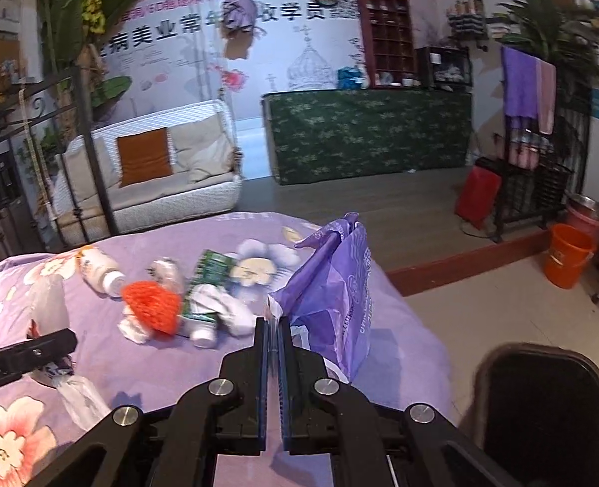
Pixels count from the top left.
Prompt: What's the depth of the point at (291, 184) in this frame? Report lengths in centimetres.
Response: Maybe 244.7 cm.

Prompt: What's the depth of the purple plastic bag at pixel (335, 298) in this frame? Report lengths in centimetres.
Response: Maybe 14.8 cm.

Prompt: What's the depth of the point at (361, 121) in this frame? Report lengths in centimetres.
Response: Maybe 230.6 cm.

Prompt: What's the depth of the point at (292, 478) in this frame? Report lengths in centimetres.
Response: Maybe 18.0 cm.

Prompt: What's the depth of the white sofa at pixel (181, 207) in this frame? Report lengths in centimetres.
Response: Maybe 145.1 cm.

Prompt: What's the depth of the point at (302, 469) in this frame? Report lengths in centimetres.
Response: Maybe 18.7 cm.

